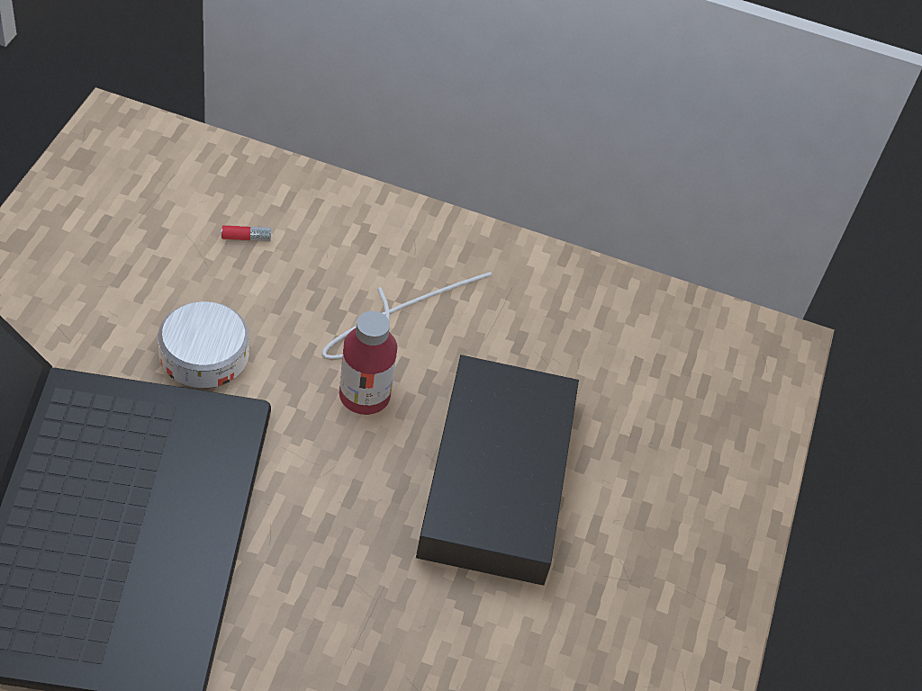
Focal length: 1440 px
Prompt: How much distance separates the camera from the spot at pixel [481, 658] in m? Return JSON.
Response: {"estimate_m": 1.2}

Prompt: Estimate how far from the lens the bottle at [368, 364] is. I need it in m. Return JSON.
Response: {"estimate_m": 1.3}

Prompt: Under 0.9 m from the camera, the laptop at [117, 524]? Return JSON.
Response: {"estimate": false}

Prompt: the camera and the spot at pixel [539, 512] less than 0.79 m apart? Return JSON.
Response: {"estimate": false}

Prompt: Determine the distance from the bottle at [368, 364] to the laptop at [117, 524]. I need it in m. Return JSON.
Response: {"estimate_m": 0.3}

